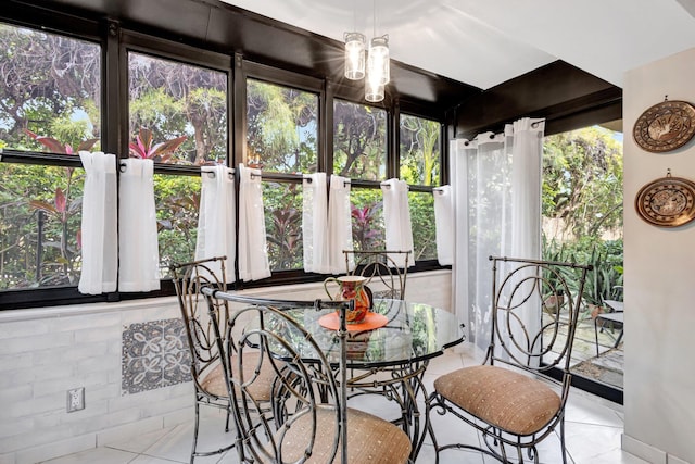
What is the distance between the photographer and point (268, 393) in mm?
1645

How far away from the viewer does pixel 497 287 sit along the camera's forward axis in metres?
3.02

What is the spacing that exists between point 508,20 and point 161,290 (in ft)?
8.09

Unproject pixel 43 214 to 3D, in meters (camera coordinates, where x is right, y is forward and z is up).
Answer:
(-1.70, 1.95, 0.10)

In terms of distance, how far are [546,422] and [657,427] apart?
2.80 ft

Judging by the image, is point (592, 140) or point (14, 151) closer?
point (14, 151)

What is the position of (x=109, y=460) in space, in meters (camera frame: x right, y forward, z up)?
(-1.24, 1.81, -1.19)

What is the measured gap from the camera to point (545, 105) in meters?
2.62

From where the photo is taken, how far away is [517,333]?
9.19 ft

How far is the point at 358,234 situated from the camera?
3078 mm

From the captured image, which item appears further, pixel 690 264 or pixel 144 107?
pixel 144 107

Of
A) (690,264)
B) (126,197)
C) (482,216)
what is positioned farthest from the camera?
(482,216)

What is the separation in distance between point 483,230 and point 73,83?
10.2ft

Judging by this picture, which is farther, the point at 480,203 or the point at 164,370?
the point at 480,203

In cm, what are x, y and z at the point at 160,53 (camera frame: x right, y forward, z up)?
(-120, 223, 114)

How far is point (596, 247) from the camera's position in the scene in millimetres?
2469

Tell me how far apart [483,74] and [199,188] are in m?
2.38

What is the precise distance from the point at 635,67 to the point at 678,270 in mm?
1064

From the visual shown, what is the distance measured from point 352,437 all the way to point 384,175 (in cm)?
238

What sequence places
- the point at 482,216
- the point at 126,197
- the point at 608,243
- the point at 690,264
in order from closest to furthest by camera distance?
the point at 690,264, the point at 126,197, the point at 608,243, the point at 482,216

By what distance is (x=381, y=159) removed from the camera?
3203 mm

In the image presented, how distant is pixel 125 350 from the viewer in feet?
6.55

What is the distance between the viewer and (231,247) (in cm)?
232
